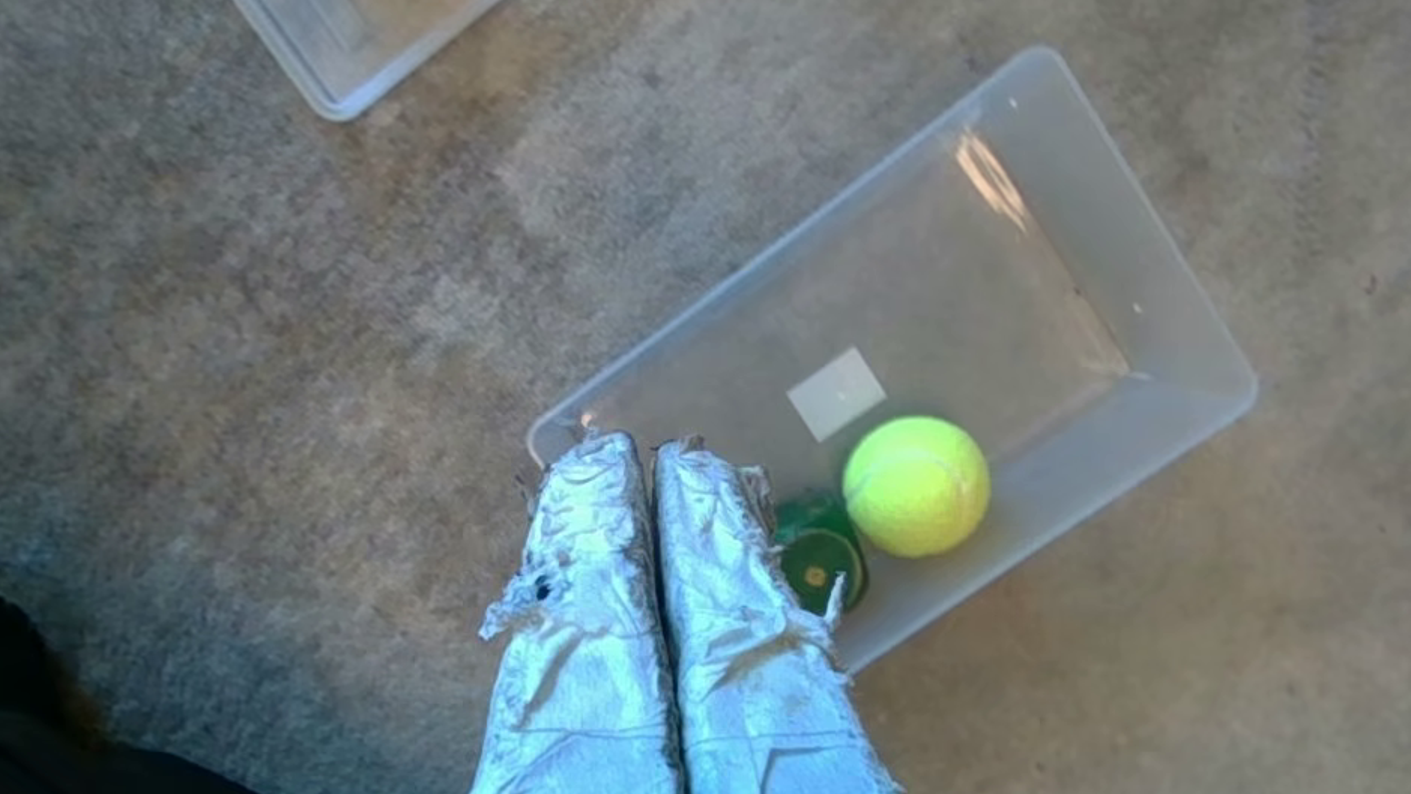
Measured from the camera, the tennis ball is forty-three centimetres away.
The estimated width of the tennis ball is six centimetres.
